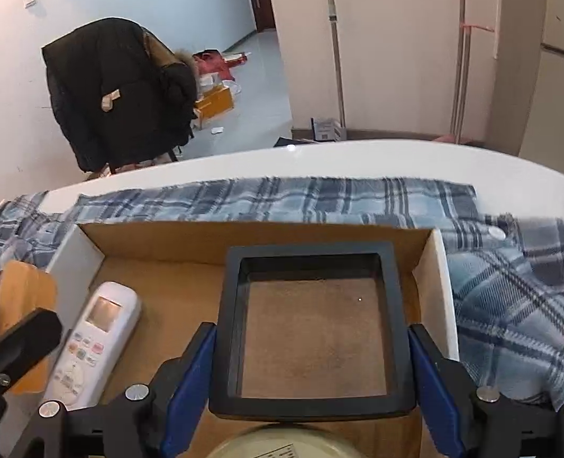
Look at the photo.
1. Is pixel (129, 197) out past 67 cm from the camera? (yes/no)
No
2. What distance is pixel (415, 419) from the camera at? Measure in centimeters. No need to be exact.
12 cm
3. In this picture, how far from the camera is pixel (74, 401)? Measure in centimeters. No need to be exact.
14 cm
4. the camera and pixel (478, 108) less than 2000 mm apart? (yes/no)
Yes
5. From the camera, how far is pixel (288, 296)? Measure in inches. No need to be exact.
5 in
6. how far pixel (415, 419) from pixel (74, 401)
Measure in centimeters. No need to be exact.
18 cm
